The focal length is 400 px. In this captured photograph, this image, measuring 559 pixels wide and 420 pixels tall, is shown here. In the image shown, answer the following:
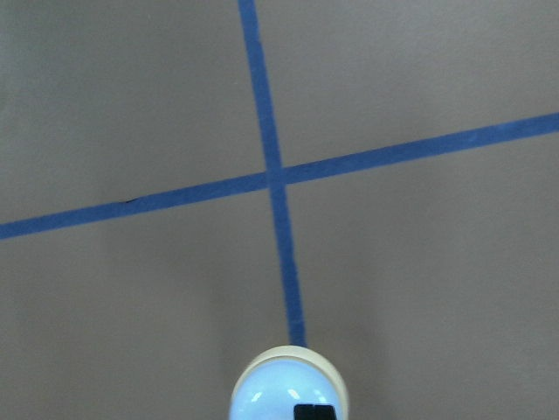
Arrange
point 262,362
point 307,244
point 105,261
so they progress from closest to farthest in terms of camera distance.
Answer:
point 262,362, point 307,244, point 105,261

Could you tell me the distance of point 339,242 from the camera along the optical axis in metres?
0.230

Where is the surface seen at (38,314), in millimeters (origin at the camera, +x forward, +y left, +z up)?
(263, 158, -69)

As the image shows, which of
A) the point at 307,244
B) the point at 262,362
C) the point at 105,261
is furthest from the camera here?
the point at 105,261

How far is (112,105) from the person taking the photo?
0.256 metres

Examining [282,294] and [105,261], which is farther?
[105,261]

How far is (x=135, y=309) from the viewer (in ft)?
0.825

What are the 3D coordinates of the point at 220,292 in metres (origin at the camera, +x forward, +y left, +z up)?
(0.242, 0.035, -0.050)

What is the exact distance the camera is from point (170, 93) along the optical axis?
249 millimetres

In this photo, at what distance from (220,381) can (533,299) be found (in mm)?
180

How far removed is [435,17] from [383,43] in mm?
31

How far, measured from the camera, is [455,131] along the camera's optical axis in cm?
21.9

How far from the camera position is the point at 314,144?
0.233 metres

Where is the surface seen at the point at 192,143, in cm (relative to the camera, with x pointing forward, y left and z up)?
(24.6, 5.3, 3.9)

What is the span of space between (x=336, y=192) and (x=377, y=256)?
0.140 ft

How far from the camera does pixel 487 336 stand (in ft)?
0.703

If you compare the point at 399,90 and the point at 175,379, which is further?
the point at 175,379

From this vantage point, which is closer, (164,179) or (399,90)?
(399,90)

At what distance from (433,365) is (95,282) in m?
0.208

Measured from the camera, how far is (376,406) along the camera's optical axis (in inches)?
8.83

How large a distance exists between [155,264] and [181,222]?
0.031 metres

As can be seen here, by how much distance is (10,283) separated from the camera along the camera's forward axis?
0.878ft

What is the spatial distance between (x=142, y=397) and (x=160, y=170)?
141 mm
